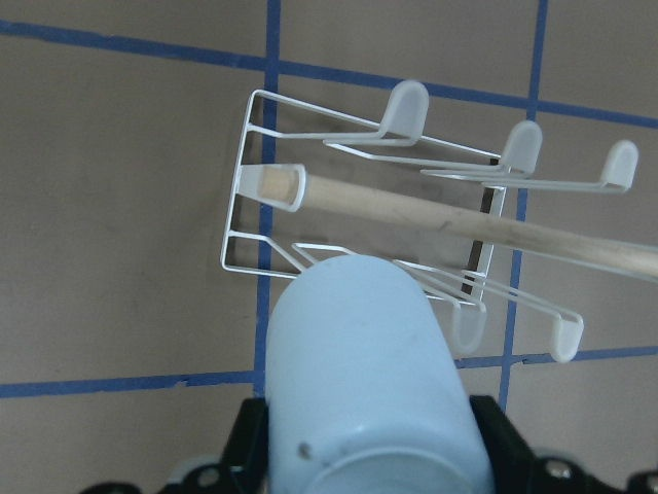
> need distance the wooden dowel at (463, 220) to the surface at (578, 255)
0.070 meters.
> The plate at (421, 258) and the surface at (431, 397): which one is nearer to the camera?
I can't spot any plate.
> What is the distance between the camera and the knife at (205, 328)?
I don't see the knife anywhere in the frame.
